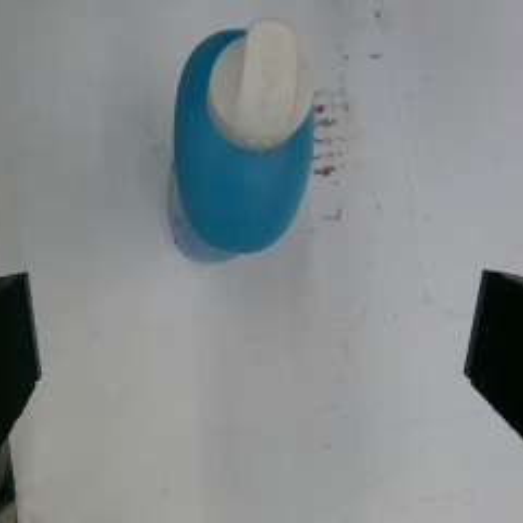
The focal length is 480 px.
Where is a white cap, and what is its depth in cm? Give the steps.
Location: (260, 94)
Edges: (219, 130), (298, 51)
Apparent size = √((298 − 219)² + (130 − 51)²) = 112 px
True size ≈ 3.2 cm
Depth = focal length × true size ÷ apparent size = 480 × 3.2 ÷ 112 = 13.7 cm
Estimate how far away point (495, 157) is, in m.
0.35
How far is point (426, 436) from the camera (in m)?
0.34
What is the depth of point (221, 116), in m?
0.15
